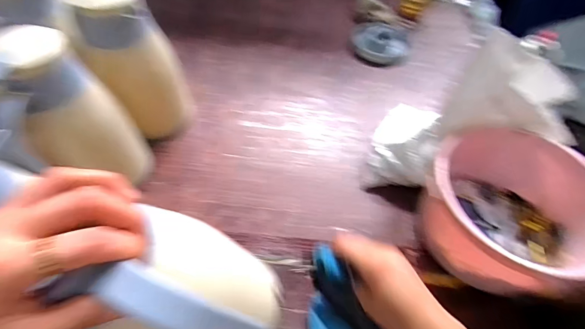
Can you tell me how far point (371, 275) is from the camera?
1.028ft

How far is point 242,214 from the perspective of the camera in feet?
1.762

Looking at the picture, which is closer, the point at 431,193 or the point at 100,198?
the point at 100,198

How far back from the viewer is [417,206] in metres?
0.522

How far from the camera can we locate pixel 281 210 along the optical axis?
544 millimetres

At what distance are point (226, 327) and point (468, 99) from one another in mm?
445

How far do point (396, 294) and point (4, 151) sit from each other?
0.421 meters

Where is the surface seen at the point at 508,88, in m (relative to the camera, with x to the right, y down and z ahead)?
(0.299, -0.106, 0.445)

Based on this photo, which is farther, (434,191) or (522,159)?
(522,159)

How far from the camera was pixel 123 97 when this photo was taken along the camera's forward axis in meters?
0.529

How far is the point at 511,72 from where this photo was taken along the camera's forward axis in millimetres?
429

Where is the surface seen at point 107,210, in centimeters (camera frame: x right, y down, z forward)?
(-11.0, 2.7, 19.2)

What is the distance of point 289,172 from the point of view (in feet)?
1.917

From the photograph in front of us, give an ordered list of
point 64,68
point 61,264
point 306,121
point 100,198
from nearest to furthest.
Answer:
point 61,264 → point 100,198 → point 64,68 → point 306,121

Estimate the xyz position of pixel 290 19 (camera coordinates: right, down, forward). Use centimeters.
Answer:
(-0.7, -41.4, 91.5)

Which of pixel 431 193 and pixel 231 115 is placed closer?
pixel 431 193

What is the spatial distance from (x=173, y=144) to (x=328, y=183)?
0.302 meters

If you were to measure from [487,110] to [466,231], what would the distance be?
0.653ft

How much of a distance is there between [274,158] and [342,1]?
60.9cm

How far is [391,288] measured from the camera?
304 mm

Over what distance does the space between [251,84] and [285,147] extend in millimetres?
195

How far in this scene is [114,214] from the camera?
19.5 centimetres

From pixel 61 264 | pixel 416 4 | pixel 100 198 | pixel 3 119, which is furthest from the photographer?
pixel 416 4
